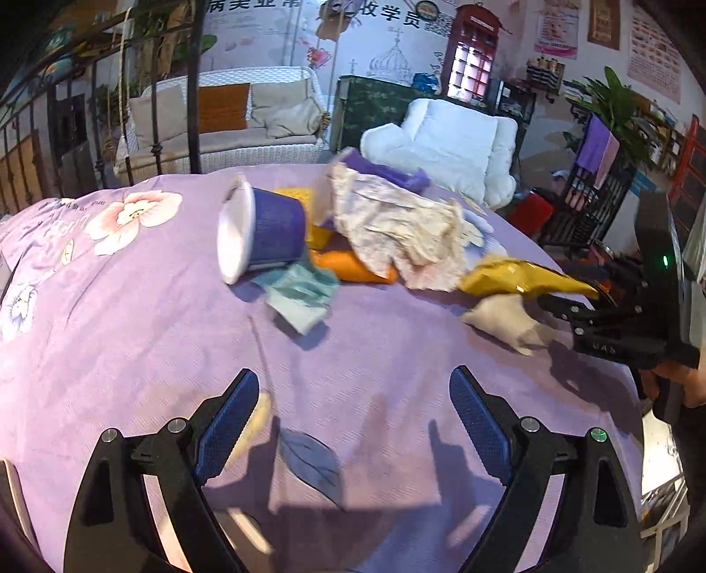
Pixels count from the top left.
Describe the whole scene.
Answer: A surface covered with a purple floral cloth holds a cup, crumpled tissues or cloths and colourful wrappers, with the gripper's two jaws in the foreground. At the right, a hand holds another black gripper near a shiny yellow wrapper. Behind the surface are a white wicker sofa with cushions, a white-covered armchair, a leafy plant and a wall with posters and Chinese lettering.
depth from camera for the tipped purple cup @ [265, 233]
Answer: Approximately 18.9 cm
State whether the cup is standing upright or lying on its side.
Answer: The cup is lying on its side.
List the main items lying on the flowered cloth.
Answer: A purple and white cup, a teal crumpled tissue, a cream patterned crumpled cloth or tissue, a beige crumpled piece, a shiny yellow wrapper, and some orange, yellow and purple items are lying on it.
